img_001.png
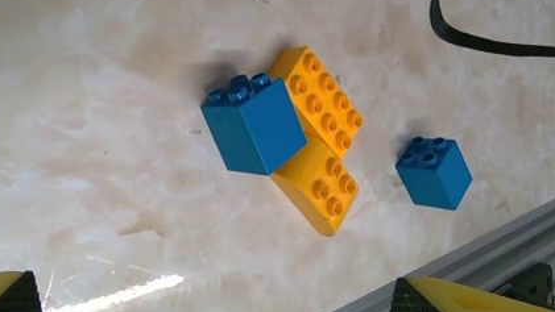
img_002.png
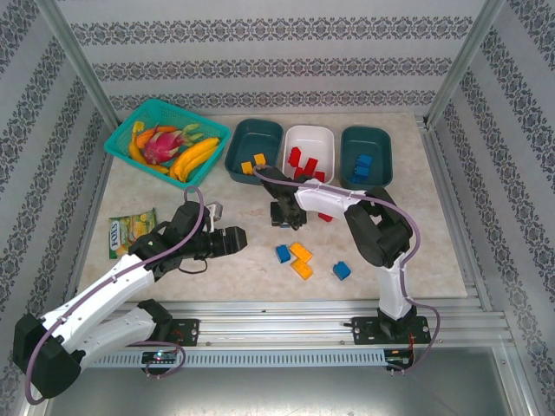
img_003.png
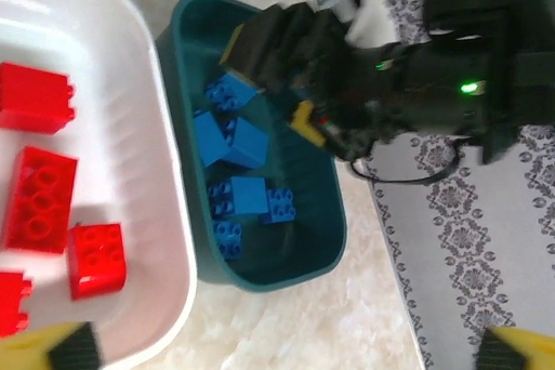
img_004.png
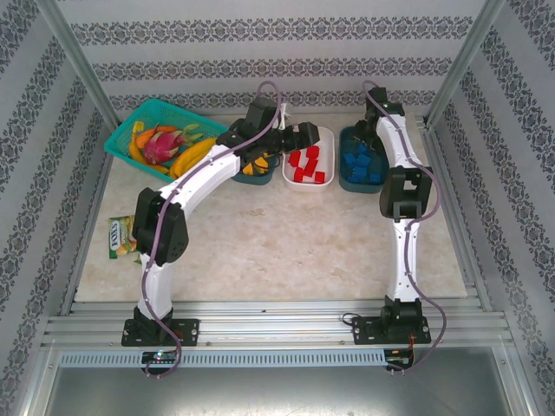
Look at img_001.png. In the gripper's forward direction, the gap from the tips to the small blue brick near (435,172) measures 9 in.
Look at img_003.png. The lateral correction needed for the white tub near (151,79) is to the left.
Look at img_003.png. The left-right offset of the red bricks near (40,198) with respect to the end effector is 6 in to the left.
